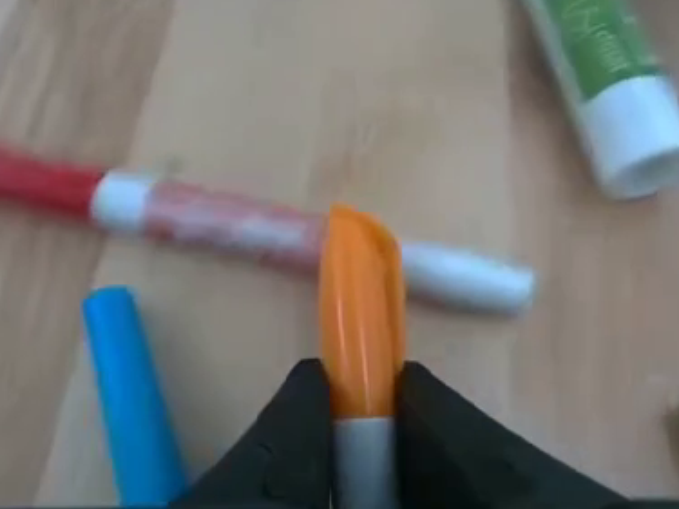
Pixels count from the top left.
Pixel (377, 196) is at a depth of 130mm.
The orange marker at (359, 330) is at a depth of 96mm.
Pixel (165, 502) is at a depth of 93mm.
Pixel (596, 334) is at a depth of 116mm.
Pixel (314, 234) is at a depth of 118mm.
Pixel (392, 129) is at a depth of 138mm.
